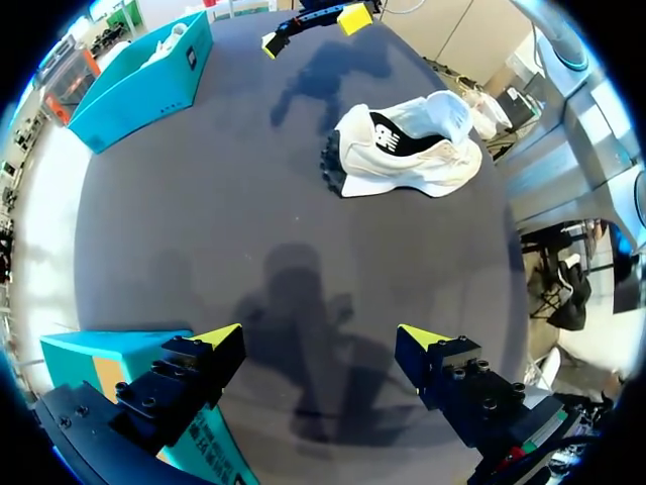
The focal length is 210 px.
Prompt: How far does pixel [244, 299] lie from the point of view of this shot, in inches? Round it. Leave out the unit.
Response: 10

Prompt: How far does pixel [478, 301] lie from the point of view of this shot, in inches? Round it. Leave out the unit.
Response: 11

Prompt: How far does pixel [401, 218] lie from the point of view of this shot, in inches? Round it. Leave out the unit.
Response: 12

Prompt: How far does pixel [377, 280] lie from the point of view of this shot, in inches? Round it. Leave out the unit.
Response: 11

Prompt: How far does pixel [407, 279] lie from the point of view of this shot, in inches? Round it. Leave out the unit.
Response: 11

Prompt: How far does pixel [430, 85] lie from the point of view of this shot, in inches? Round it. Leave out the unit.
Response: 15

